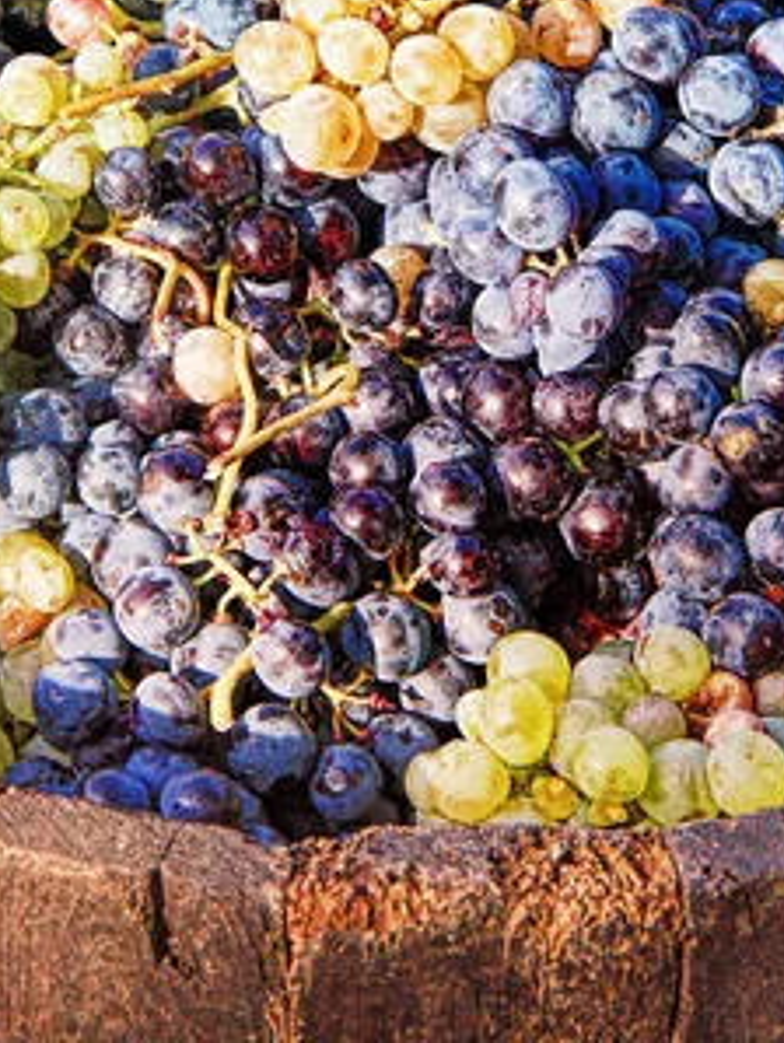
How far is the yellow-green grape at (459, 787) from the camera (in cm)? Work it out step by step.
Edges: (403, 782), (513, 782)
True size ≈ 2.1 cm
Size in pixels = 513 − 403 = 110 px
Focal length ≈ 5320 px
Distance = focal length × true size ÷ size in pixels = 5320 × 2.1 ÷ 110 = 101.6 cm
